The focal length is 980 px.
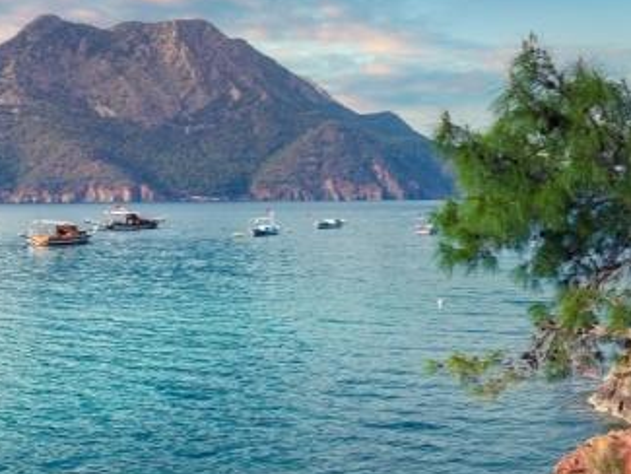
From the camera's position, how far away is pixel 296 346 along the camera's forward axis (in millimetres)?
46043

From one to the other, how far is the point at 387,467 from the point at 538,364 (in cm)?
1066

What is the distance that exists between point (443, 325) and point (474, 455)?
80.1 feet

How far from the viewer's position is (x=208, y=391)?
120 ft

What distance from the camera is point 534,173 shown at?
48.0ft

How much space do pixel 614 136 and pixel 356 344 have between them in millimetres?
32170

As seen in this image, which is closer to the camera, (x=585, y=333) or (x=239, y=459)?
(x=585, y=333)

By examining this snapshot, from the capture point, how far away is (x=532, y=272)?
1612cm

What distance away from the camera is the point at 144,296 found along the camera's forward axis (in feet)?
223

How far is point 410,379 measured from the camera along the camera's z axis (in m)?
37.2

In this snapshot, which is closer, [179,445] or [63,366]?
[179,445]

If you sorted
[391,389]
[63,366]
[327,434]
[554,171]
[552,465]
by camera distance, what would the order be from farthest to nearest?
[63,366] → [391,389] → [327,434] → [552,465] → [554,171]

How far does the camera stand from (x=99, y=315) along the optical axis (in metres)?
58.7

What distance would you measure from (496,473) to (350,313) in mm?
31971

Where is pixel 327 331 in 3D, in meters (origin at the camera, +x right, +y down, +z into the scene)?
(0.66, 4.86, 50.52)

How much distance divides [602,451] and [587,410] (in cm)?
1952

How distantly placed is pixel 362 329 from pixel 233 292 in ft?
68.8

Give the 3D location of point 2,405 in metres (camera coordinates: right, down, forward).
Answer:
(-10.83, 5.88, 35.29)

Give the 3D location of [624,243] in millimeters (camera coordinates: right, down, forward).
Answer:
(5089, 108, 15722)

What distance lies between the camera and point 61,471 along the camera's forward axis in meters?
26.7

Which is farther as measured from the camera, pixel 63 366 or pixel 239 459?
pixel 63 366

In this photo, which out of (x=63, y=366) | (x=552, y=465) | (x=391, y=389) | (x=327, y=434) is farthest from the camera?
(x=63, y=366)

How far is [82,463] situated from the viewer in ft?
90.2
